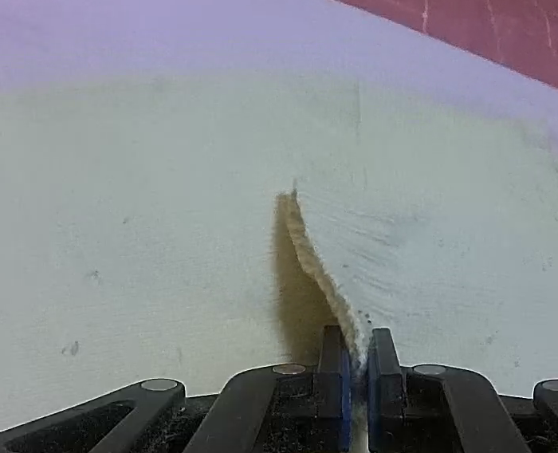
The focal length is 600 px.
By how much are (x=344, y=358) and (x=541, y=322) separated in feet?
0.290

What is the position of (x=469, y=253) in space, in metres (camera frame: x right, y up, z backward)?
(0.061, -0.009, -0.185)

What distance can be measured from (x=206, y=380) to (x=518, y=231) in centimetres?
12.1

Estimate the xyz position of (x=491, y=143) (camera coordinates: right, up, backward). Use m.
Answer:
(0.081, 0.032, -0.218)

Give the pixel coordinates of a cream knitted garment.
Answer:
(36, 253)

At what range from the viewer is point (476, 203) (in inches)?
7.79

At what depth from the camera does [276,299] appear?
15.8 centimetres

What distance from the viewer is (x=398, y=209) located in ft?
0.609

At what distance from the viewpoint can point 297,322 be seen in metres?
0.155

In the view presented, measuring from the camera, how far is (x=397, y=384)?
10.2 cm

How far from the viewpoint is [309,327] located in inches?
6.11

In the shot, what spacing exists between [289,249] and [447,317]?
0.163 ft

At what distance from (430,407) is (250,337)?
0.062 metres

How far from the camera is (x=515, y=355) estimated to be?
16.6 cm

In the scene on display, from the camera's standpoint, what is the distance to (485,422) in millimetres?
80
